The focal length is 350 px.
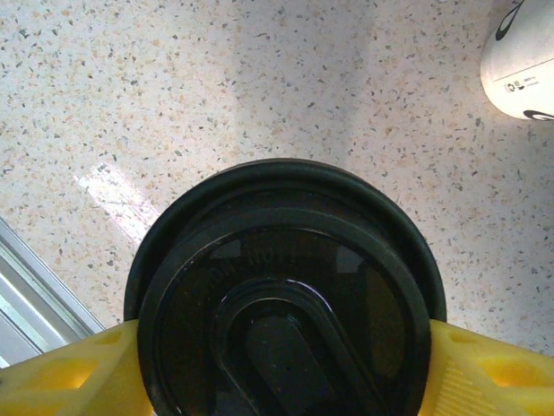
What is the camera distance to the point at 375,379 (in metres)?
0.084

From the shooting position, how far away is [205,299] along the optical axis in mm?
83

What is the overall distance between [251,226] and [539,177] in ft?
0.669

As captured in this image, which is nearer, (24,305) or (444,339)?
(444,339)

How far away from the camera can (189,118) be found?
20.5cm

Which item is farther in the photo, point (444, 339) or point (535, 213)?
point (535, 213)

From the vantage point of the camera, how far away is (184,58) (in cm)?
20.1

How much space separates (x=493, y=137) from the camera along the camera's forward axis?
20.2cm

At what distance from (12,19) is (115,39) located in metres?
0.059

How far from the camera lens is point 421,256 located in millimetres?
93

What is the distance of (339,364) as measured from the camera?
0.081 meters

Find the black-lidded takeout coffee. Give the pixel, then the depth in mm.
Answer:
(279, 298), 80 mm

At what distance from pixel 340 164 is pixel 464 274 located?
0.335 ft

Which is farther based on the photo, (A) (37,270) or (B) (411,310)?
(A) (37,270)

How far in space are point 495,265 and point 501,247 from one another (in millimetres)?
12

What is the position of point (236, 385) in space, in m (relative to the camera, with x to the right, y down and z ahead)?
(-0.010, 0.043, 0.083)

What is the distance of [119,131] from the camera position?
0.206 meters

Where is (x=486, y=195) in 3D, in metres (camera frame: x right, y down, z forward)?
(0.124, -0.008, 0.205)
